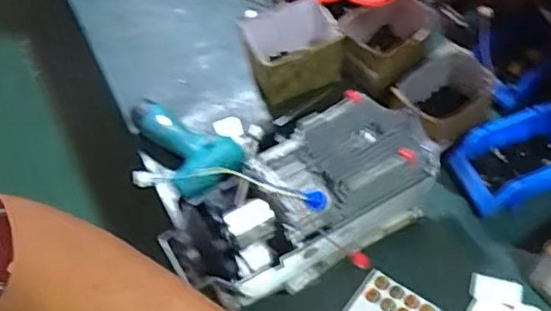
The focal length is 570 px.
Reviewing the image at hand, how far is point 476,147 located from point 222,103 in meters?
0.43

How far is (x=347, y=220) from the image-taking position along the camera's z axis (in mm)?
707

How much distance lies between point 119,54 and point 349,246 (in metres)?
0.58

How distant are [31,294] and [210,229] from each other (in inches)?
13.27

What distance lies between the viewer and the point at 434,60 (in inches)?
36.96

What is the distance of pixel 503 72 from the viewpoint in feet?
3.24

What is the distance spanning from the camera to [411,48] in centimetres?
96.4

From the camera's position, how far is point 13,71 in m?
2.30

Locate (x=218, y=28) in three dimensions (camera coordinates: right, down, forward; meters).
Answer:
(-0.099, -0.231, 1.125)

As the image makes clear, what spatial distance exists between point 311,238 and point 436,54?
0.44 metres

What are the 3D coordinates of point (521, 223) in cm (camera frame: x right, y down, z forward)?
(39.0, 10.7, 85.6)

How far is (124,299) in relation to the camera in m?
0.35

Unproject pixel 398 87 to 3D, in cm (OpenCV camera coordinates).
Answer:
(19.6, -10.5, 89.7)

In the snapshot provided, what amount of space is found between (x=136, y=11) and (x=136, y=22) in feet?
0.09

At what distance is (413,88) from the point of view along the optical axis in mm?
956

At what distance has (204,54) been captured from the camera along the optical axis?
3.603ft

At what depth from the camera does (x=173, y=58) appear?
3.605 ft
